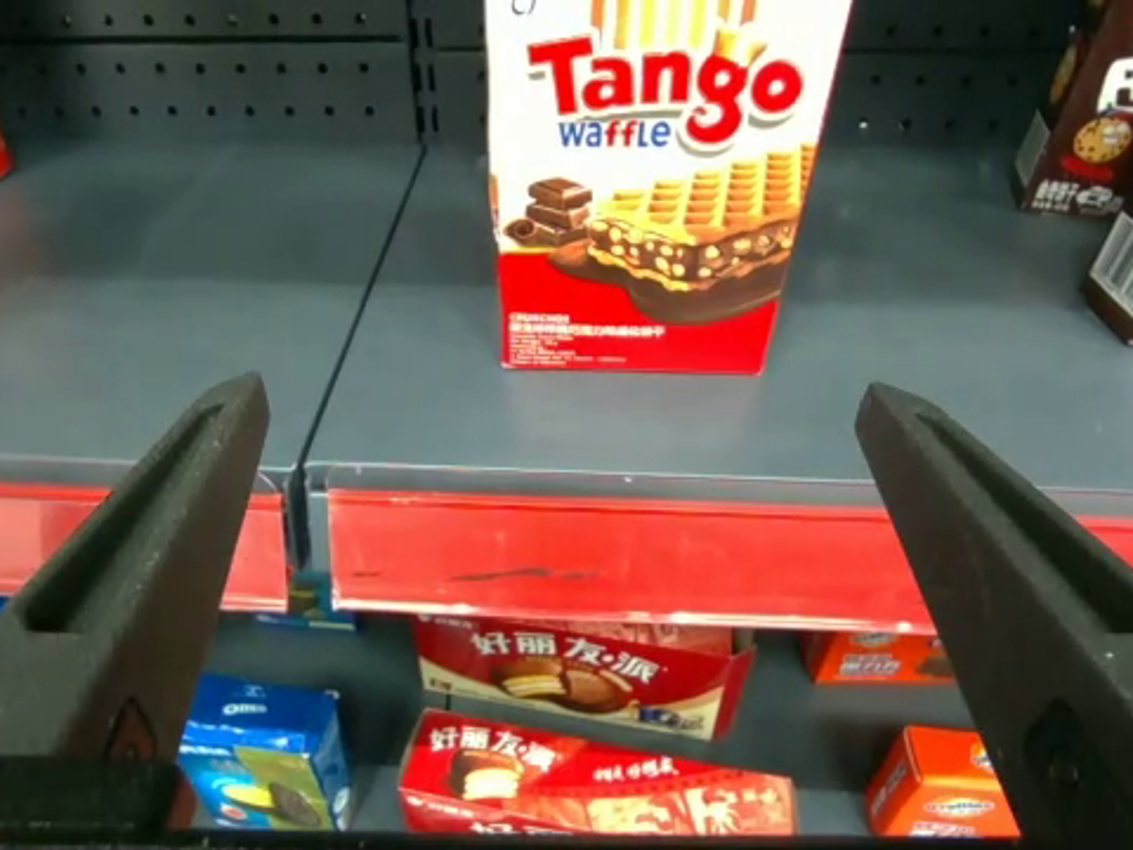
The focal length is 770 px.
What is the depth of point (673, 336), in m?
0.284
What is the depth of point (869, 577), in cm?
24.4
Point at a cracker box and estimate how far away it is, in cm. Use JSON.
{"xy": [655, 95], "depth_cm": 22.9}
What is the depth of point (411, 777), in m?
0.496
